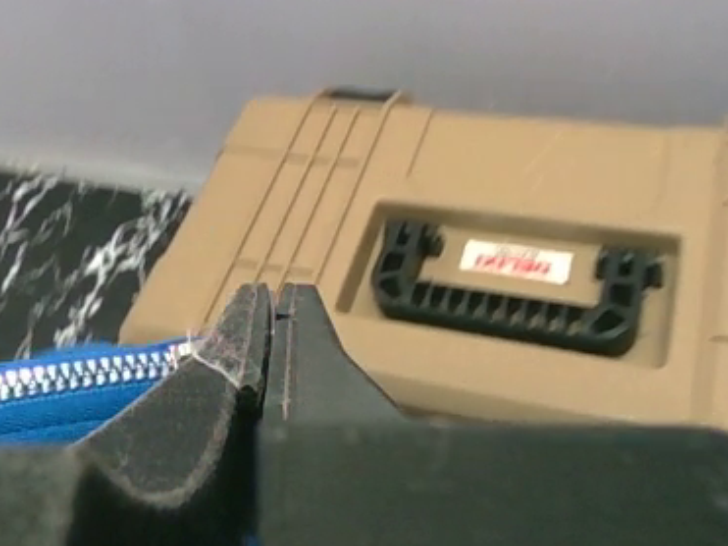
What's the depth to the tan case at pixel x=666, y=313?
(A) 189.7 centimetres (B) 90.1 centimetres (C) 42.8 centimetres
Answer: (C)
Need depth of the surface at x=630, y=8 from the camera.
(A) 22.6 centimetres (B) 54.8 centimetres (C) 14.5 centimetres (D) 35.2 centimetres
Answer: (B)
Estimate the distance that separates the surface at x=630, y=8 and the tan case at pixel x=666, y=313.
(A) 12.4 centimetres (B) 22.7 centimetres (C) 75.3 centimetres (D) 41.3 centimetres
Answer: (B)
Could you figure out which of the surface at x=295, y=277 and the surface at x=597, y=36 is farther away?
(A) the surface at x=597, y=36 (B) the surface at x=295, y=277
Answer: (A)
Tell me how far it is between the surface at x=725, y=409 and the surface at x=573, y=185.
(A) 8.8 centimetres (B) 14.8 centimetres (C) 5.2 centimetres
Answer: (B)
I'd like the distance from the camera to the surface at x=8, y=71.
(A) 83.3 centimetres (B) 147.1 centimetres
Answer: (A)
